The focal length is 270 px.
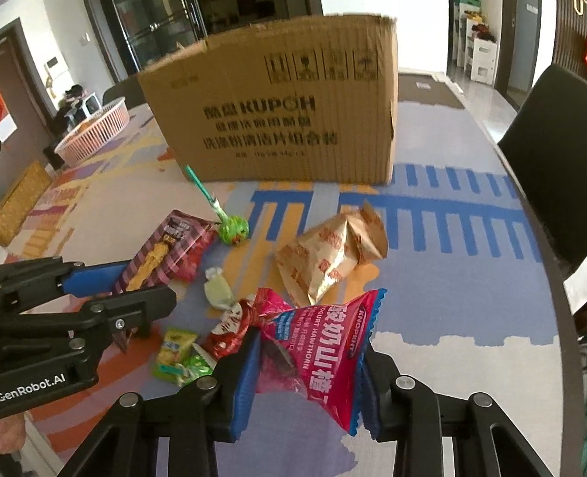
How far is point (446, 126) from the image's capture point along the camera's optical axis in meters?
0.305

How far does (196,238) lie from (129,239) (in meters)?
0.185

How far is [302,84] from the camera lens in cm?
18.0

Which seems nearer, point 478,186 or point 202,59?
point 202,59

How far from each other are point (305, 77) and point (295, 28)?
0.134 feet

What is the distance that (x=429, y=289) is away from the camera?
0.172 metres

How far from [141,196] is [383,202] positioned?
301 millimetres

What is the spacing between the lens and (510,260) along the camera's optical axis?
168 millimetres

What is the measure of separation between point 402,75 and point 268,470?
2.138 feet

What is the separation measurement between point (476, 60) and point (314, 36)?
3523 millimetres

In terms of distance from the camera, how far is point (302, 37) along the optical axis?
14.9 centimetres

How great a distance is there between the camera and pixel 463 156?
0.260 meters

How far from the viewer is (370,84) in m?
0.165

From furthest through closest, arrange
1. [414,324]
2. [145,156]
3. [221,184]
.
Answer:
[145,156], [221,184], [414,324]

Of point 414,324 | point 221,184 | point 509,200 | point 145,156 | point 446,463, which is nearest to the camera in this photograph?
point 446,463

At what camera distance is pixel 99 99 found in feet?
5.071

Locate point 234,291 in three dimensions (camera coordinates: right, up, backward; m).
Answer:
(-0.045, -0.040, -0.200)

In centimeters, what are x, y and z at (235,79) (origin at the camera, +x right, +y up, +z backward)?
(-4.7, 12.9, -18.7)

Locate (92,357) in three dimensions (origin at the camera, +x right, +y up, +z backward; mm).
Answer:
(-80, -44, -76)

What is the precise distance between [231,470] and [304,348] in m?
0.110

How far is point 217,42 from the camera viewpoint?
27.7 cm

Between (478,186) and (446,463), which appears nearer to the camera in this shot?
(446,463)

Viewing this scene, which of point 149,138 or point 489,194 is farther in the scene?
point 149,138
